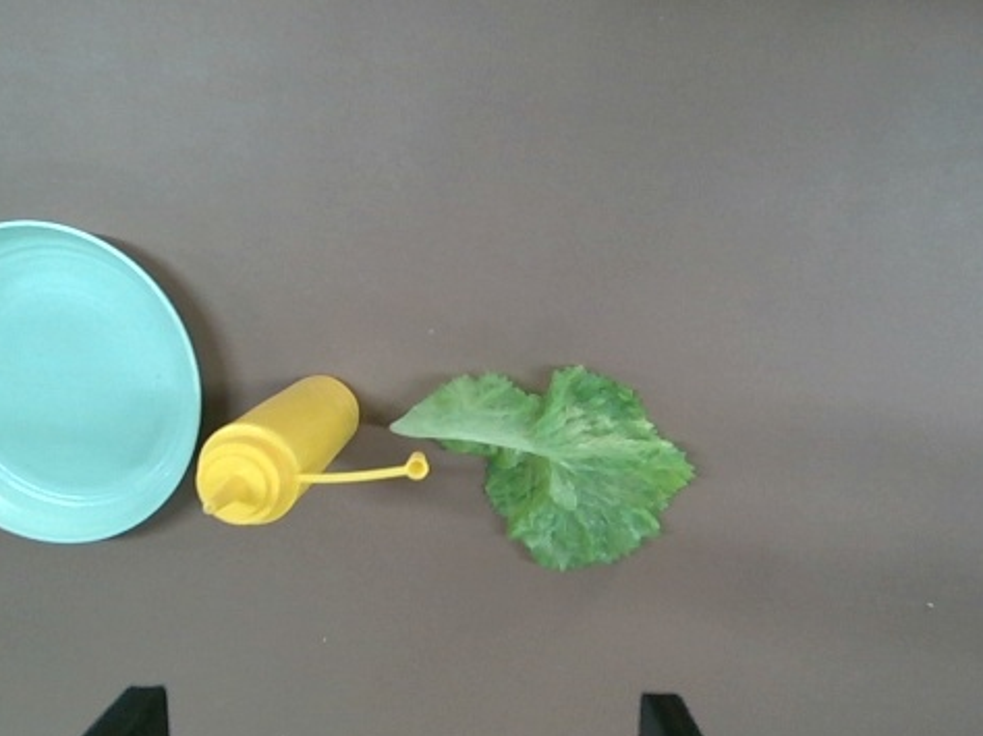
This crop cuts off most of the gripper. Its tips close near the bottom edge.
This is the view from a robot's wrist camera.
### I need to know whether the ruffled green lettuce leaf at x=563, y=469 is less than 70 centimeters from the hand's fingertips. Yes or no?
yes

